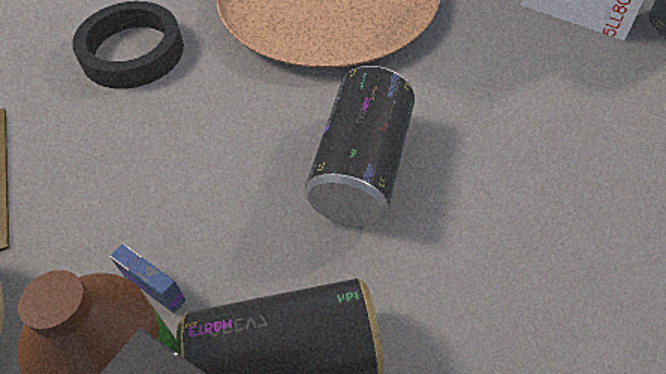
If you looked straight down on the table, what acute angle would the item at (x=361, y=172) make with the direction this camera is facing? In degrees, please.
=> 18
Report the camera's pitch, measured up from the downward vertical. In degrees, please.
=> 34
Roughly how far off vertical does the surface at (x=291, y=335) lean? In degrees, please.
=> 78
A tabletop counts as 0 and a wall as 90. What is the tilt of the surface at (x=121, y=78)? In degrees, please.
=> 89
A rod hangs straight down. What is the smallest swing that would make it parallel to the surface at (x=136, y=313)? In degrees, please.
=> 37
